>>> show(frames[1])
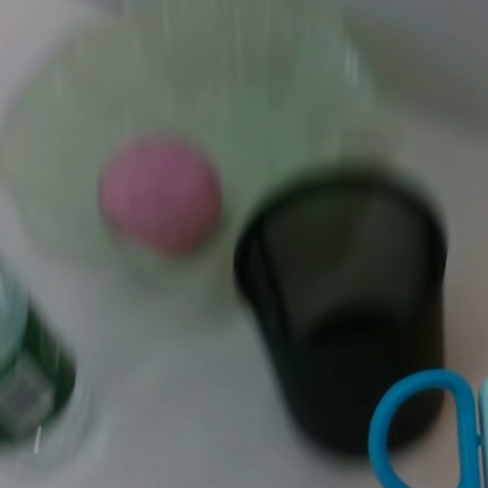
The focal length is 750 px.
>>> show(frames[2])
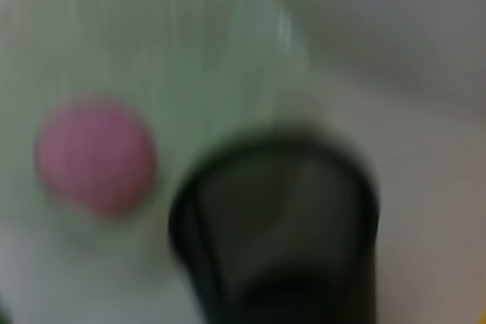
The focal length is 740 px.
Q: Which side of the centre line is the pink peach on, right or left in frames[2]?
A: Left
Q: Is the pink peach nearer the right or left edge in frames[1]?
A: Left
